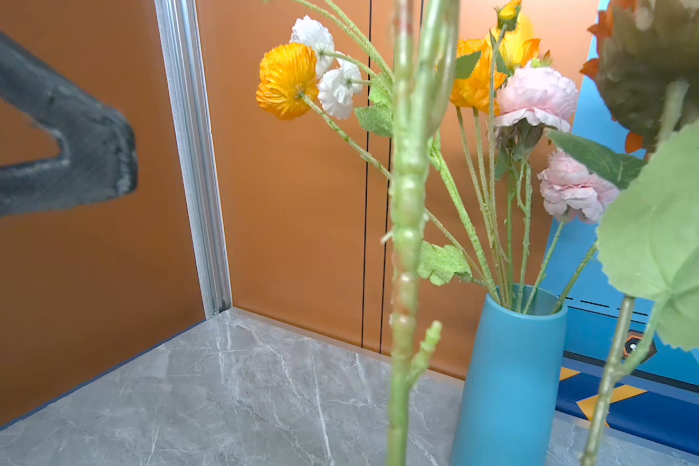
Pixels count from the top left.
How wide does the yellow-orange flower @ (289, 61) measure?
4.7 centimetres, roughly.
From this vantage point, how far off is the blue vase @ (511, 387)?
Estimated at 31.7 centimetres.
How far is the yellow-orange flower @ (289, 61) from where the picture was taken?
Roughly 28.8 centimetres.
